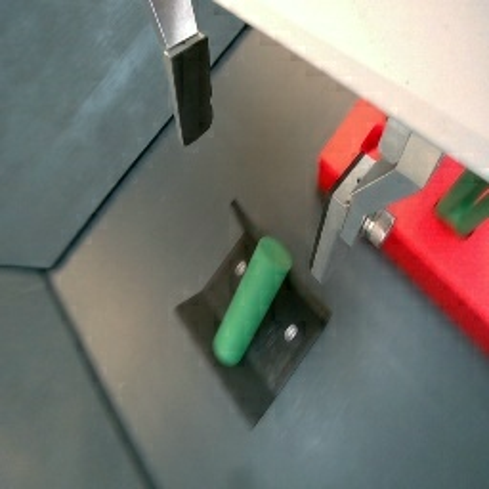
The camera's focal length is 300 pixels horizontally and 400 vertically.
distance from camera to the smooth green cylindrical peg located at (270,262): 251 mm
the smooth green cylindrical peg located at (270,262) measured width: 30 mm
